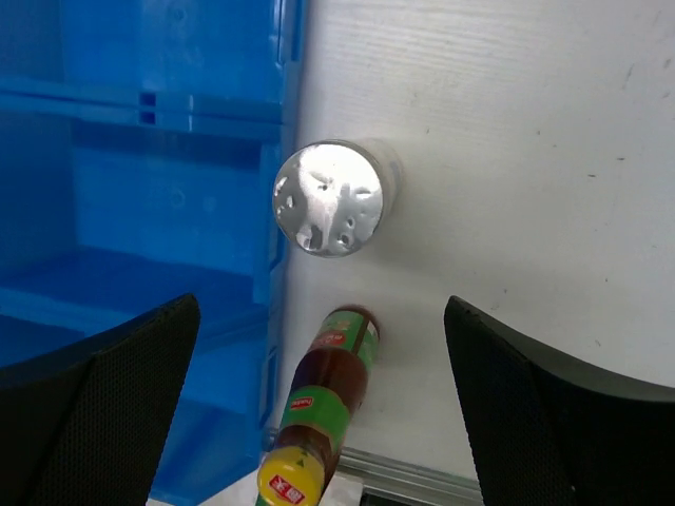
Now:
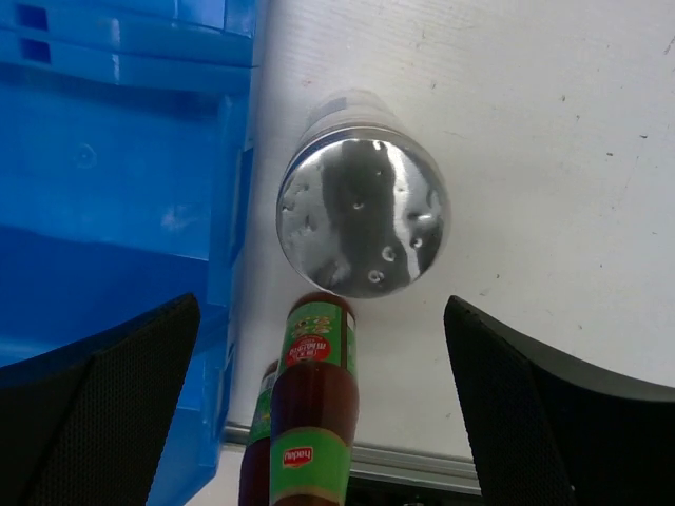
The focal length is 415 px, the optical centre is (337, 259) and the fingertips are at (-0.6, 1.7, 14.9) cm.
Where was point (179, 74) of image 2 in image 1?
[230, 127]
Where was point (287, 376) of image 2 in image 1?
[307, 357]
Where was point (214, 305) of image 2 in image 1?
[257, 303]
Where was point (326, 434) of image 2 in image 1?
[327, 392]
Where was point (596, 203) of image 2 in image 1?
[587, 220]
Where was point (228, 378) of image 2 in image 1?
[271, 382]
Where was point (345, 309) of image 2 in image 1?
[368, 318]
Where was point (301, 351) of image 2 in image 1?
[321, 341]
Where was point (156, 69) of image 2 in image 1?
[215, 123]
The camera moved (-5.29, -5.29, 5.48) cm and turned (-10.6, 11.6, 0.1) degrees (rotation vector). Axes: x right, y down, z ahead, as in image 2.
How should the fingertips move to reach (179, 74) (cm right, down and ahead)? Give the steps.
In image 1: (230, 127)
Lens distortion: small
Without the rotation = (230, 127) rotated by (10.6, -11.6, -0.1) degrees = (119, 21)
Shift in x = 119 - 179 = -60 px
Pixels from centre = 119 - 337 = -218 px
Depth = (focal length * move right - pixels from centre * move ahead) / shift = (415 * (-5.29) - (-218) * 5.48) / (-60) = (-2195.35 - (-1194.64)) / (-60) = -1000.71 / (-60) = 16.7 cm
Right of the camera ~ -6.5 cm
Down from the camera ~ -7.6 cm
From the fingertips = (right, down, depth) - fingertips = (-6.5, -7.6, 16.7) - (-0.6, 1.7, 14.9) = (-5.9, -9.3, 1.8) cm
Between the fingers? no
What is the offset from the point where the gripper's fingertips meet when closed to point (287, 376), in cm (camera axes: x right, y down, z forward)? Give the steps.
In image 1: (307, 357)
Lens distortion: small
Without the rotation = (307, 357) rotated by (10.6, -11.6, -0.1) degrees = (222, 280)
Shift in y = 280 - 376 = -96 px
Pixels from centre = 280 - 259 = 21 px
Depth = (focal length * move down - pixels from centre * move ahead) / shift = (415 * (-5.29) - 21 * 5.48) / (-96) = (-2195.35 - 115.08) / (-96) = -2310.43 / (-96) = 24.1 cm
Right of the camera = (x - centre x) * depth / focal length = (287 - 337) * 24.1 / 415 = -2.9 cm
Down from the camera = (y - centre y) * depth / focal length = (376 - 259) * 24.1 / 415 = 6.8 cm
From the fingertips = (right, down, depth) - fingertips = (-2.9, 6.8, 24.1) - (-0.6, 1.7, 14.9) = (-2.3, 5.1, 9.2) cm
Between the fingers? no
